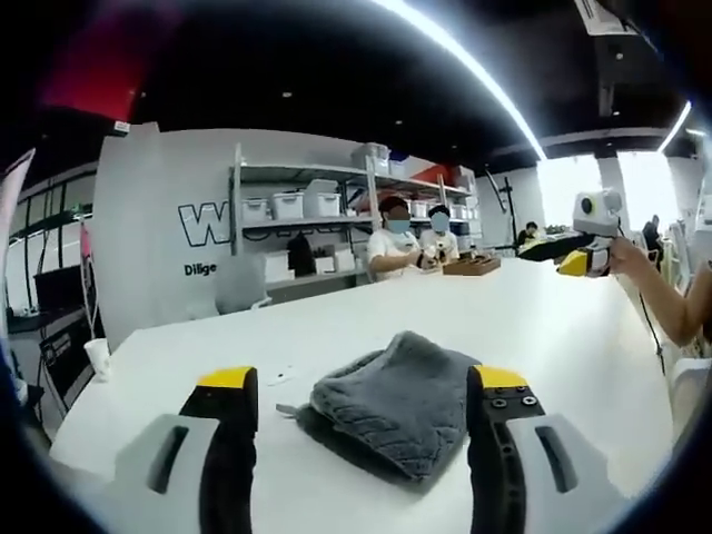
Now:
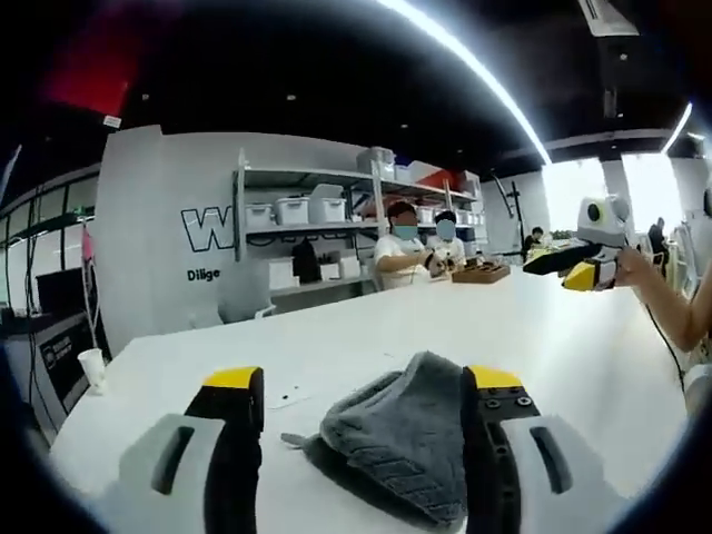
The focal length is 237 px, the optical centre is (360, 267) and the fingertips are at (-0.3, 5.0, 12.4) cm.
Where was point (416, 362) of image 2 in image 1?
[397, 340]
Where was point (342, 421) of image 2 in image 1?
[327, 386]
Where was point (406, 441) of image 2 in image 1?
[384, 400]
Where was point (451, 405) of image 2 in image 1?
[426, 374]
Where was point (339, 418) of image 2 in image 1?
[325, 383]
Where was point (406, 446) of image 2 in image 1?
[384, 405]
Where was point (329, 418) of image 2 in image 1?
[317, 385]
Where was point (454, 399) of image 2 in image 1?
[430, 370]
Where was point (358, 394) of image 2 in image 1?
[345, 368]
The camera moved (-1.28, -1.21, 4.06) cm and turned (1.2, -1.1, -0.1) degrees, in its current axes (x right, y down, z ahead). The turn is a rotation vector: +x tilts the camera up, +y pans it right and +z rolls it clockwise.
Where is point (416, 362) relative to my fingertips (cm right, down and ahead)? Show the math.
Same point in image 1: (397, 340)
Lens distortion: too large to triangulate
Estimated depth ≈ 27.8 cm
Right of the camera ≈ 7.2 cm
Down from the camera ≈ 12.1 cm
Offset = (right, down, depth) - fingertips = (7.2, 12.1, 27.8) - (-0.3, 5.0, 12.4) = (7.5, 7.1, 15.4) cm
Would closing now pinch that exact spot? no
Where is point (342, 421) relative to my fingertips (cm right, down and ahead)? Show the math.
Same point in image 1: (327, 386)
Lens distortion: too large to triangulate
Estimated depth ≈ 18.4 cm
Right of the camera ≈ -1.7 cm
Down from the camera ≈ 14.3 cm
Offset = (right, down, depth) - fingertips = (-1.7, 14.3, 18.4) - (-0.3, 5.0, 12.4) = (-1.4, 9.3, 6.0) cm
Would closing now pinch that exact spot? no
